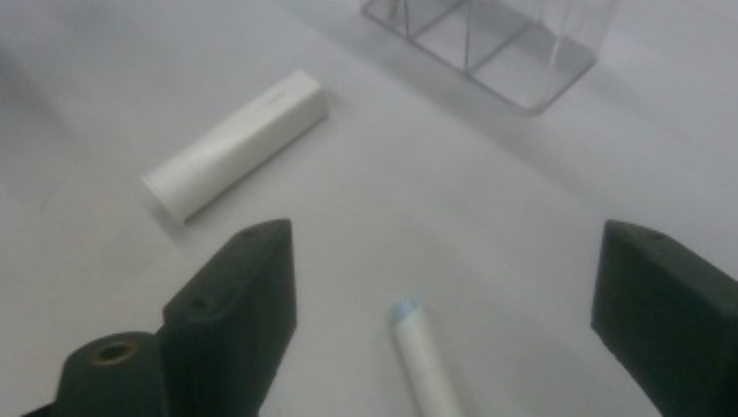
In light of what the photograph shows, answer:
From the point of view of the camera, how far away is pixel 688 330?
0.228 ft

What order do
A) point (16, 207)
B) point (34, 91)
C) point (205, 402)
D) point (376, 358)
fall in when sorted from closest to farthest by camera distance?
point (205, 402), point (376, 358), point (16, 207), point (34, 91)

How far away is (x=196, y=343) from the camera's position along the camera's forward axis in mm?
66

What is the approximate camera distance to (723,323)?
0.206 ft

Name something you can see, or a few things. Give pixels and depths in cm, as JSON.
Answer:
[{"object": "white pen", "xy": [435, 391], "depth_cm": 16.3}]

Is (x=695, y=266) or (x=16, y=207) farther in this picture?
(x=16, y=207)

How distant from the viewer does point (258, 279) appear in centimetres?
7.8

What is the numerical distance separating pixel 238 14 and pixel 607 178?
0.754 ft

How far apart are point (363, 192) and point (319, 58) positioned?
0.094 m

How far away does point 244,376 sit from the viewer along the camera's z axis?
7.2 cm

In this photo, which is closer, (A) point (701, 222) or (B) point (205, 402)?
(B) point (205, 402)

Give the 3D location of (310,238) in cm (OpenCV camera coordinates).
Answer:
(-2.5, 1.3, 20.8)

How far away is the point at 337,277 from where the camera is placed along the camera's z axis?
19.6 centimetres

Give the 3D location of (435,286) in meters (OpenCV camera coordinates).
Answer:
(0.027, 0.031, 0.189)

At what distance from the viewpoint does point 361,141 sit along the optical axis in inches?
9.16

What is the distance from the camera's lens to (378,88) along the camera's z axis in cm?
24.9

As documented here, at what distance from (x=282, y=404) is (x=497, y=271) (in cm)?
9.6

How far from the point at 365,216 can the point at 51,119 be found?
0.182 meters
